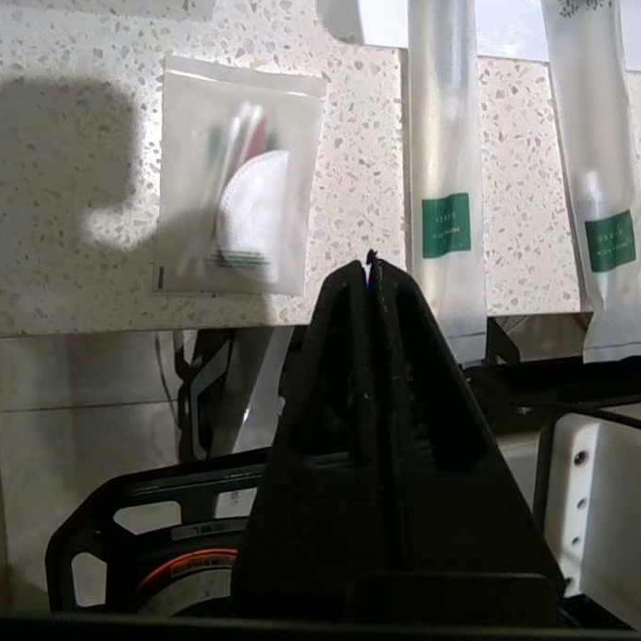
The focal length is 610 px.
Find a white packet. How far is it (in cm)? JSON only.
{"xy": [580, 4], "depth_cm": 28.3}
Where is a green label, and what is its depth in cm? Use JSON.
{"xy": [443, 212], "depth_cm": 28.7}
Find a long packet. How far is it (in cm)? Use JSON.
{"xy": [443, 63], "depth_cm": 27.0}
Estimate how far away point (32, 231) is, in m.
0.251
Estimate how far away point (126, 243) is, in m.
0.263
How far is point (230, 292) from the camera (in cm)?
28.1
